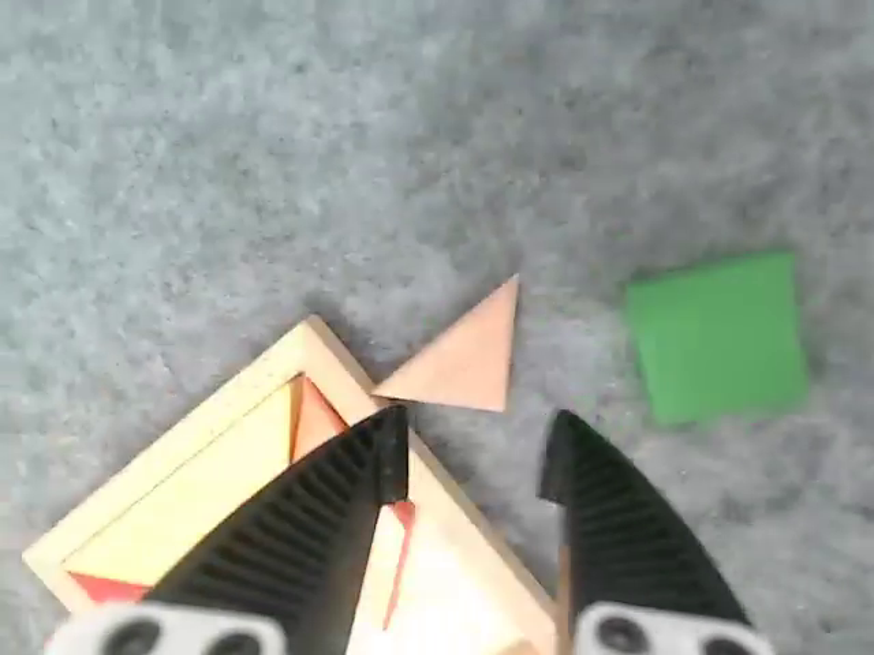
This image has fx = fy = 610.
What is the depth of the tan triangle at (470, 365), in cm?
15.9
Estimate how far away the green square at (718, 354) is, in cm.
15.1
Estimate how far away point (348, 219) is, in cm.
15.8
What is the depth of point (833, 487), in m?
0.157
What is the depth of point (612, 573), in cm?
8.5
